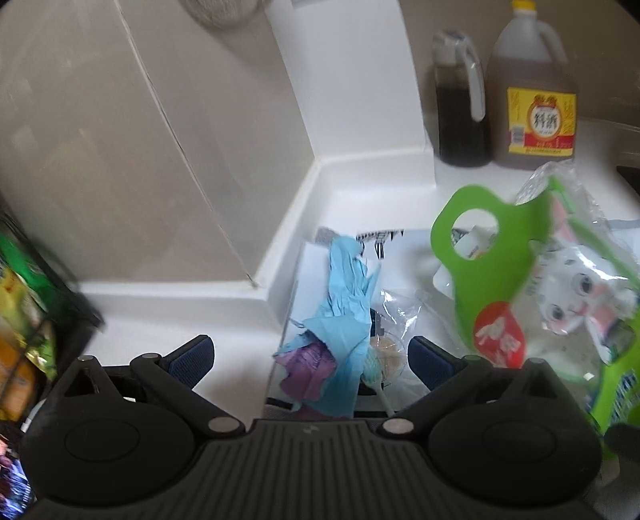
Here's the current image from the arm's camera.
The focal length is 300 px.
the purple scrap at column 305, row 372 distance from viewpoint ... 17.9 centimetres
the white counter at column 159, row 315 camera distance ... 27.4 centimetres
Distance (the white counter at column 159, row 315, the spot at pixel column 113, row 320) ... 11.3 centimetres
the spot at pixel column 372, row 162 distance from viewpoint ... 35.3 centimetres
